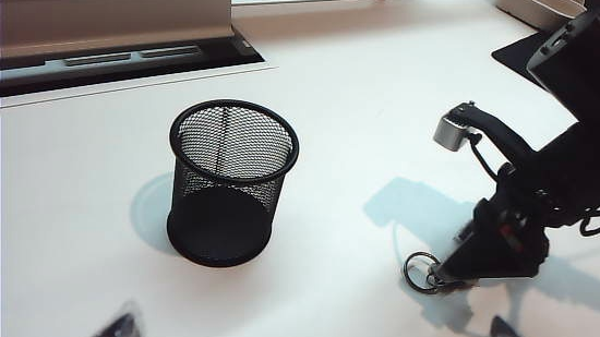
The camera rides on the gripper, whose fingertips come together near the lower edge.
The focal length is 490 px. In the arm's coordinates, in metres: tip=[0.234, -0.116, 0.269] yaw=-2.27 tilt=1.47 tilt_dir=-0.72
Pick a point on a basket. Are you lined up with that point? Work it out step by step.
Basket: pixel (230, 181)
Where the gripper would land if lowered straight down: below the image
Offset right in the image ≈ -0.051 m
Offset up in the image ≈ 0.194 m
Image right, in the arm's axes = (cos(yaw), sin(yaw)) = (cos(-2.27), sin(-2.27)) = (-0.644, -0.765)
Image up, in the arm's axes = (-sin(yaw), cos(yaw)) = (0.765, -0.644)
Move = offset right × image right + offset up × image up = -0.051 × (-0.644, -0.765) + 0.194 × (0.765, -0.644) = (0.181, -0.086) m
New position = tip + move = (0.234, -0.116) + (0.181, -0.086) = (0.415, -0.202) m
Distance to move = √(0.181² + (-0.086)²) = 0.200 m
Lined up (within 0.02 m)? 0.200 ≥ 0.02, so no
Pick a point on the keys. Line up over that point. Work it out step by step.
Keys: pixel (422, 272)
Where the gripper would land if lowered straight down: below the image
Offset right in the image ≈ 0.115 m
Offset up in the image ≈ 0.234 m
Image right, in the arm's axes = (cos(yaw), sin(yaw)) = (cos(-2.27), sin(-2.27)) = (-0.644, -0.765)
Image up, in the arm's axes = (-sin(yaw), cos(yaw)) = (0.765, -0.644)
Move = offset right × image right + offset up × image up = 0.115 × (-0.644, -0.765) + 0.234 × (0.765, -0.644) = (0.105, -0.239) m
New position = tip + move = (0.234, -0.116) + (0.105, -0.239) = (0.339, -0.355) m
Distance to move = √(0.105² + (-0.239)²) = 0.261 m
Lined up before moving (within 0.02 m)? 0.261 ≥ 0.02, so no
